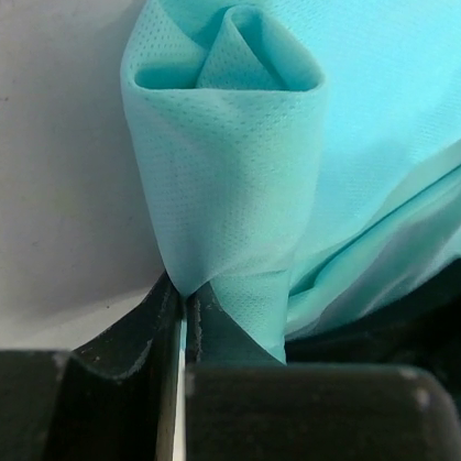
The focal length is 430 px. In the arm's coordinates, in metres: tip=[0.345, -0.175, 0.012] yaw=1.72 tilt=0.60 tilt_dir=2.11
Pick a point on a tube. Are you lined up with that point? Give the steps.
Tube: at (222, 72)
Spot straight below the gripper: (183, 275)
Error right in the picture ≈ 0.009 m
Error up in the picture ≈ 0.071 m
Picture right, in the arm's axes = (cos(yaw), sin(yaw)) = (cos(1.72), sin(1.72)) = (-0.149, 0.989)
Picture up, in the arm's axes = (-sin(yaw), cos(yaw)) = (-0.989, -0.149)
Move = error right · picture right + error up · picture up = 0.009 · (-0.149, 0.989) + 0.071 · (-0.989, -0.149) = (-0.072, -0.002) m
Target = tip + move = (0.345, -0.175) + (-0.072, -0.002) = (0.273, -0.177) m
Length of the move = √((-0.072)² + (-0.002)²) = 0.072 m
Lined up (within 0.02 m)? 0.072 ≥ 0.02, so no
